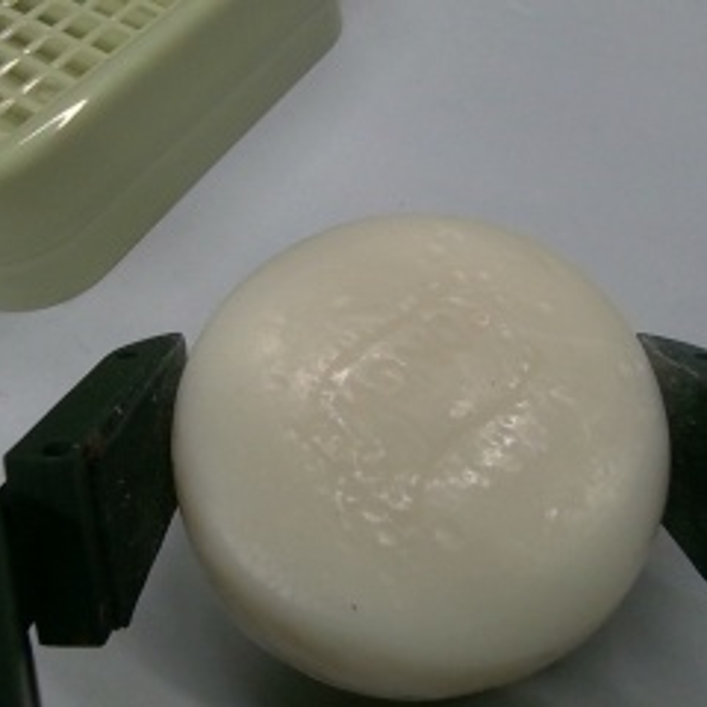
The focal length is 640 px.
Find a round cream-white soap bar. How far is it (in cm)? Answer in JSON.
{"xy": [419, 449], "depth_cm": 7.0}
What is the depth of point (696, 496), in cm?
8.1
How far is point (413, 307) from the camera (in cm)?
7.8
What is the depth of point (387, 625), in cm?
6.3
